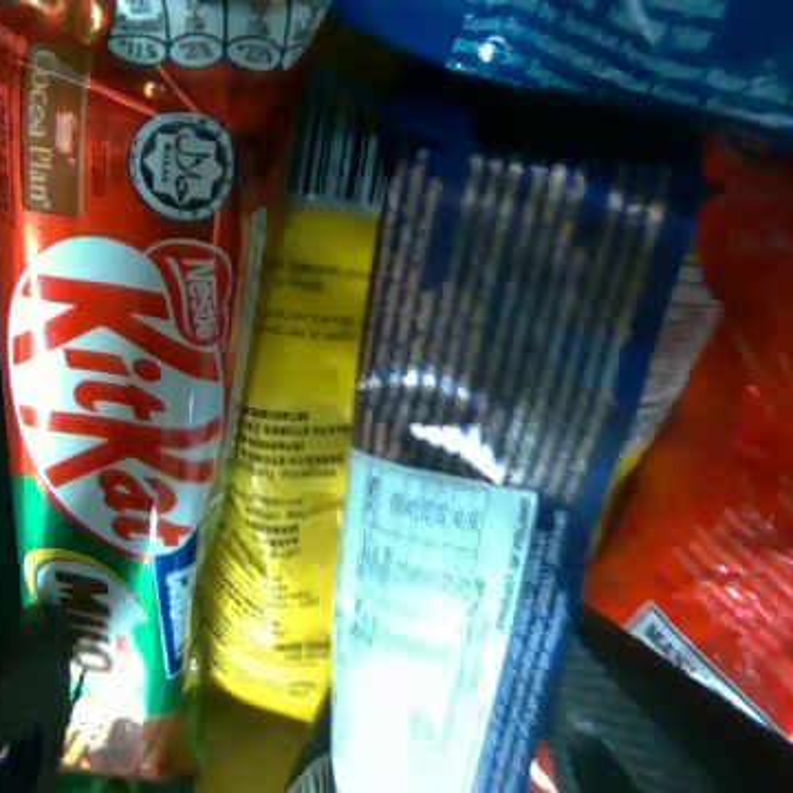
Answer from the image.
Input: Robot, how far forward along the tool axis is the red packet at x=789, y=549 from your fingertips? [cm] Return JSON.
Output: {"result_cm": 0.6}
Input: How far does the white label at x=463, y=560 sit to either side of the jaws? [cm] Return JSON. Positive means right.
Output: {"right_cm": 1.9}
Input: Which way must you shift to be aligned with the KitKat bar at x=115, y=408: left or right? Return JSON.
Output: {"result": "left"}
Input: How much do the fingers need to go left or right to get in line with the red packet at x=789, y=549? [cm] Return JSON. Positive means right.
Output: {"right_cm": 6.6}
Input: how far forward along the tool axis is the yellow packet at x=285, y=496 relative to the finger tips
[cm] Return JSON.
Output: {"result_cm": 1.0}
